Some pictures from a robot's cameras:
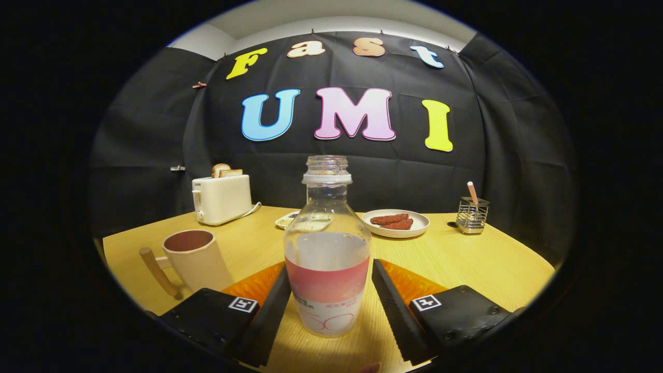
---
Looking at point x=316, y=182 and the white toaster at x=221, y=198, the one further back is the white toaster at x=221, y=198.
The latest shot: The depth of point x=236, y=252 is 27.9cm.
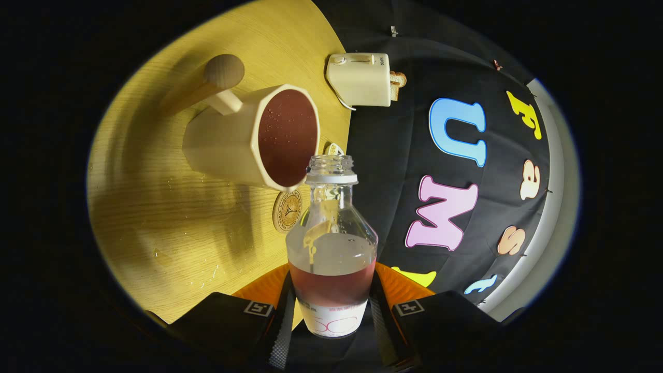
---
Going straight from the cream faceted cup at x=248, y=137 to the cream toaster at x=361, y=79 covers 38.5cm.
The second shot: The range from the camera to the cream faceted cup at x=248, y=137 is 5.9cm.
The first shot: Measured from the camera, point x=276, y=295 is 8.7cm away.
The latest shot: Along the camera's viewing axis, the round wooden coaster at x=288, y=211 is 25.2cm out.
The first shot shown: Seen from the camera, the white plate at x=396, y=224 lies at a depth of 43.0cm.
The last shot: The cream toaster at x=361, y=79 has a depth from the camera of 30.7cm.
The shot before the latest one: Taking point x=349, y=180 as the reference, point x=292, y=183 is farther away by 58.6cm.
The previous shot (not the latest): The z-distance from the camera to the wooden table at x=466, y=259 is 23.0cm.
